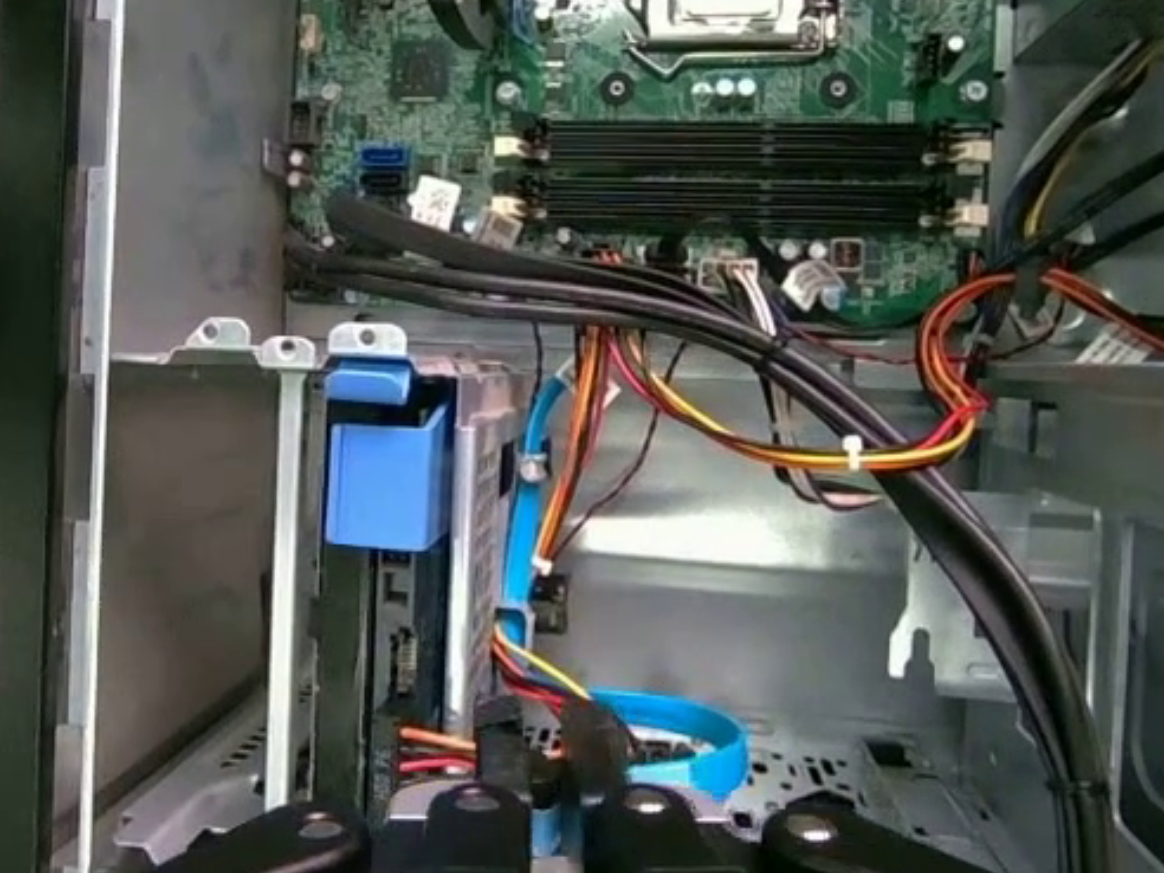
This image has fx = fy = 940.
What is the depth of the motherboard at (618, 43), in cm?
32.8
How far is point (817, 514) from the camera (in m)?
0.336
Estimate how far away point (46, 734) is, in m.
0.198
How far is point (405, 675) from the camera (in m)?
0.207
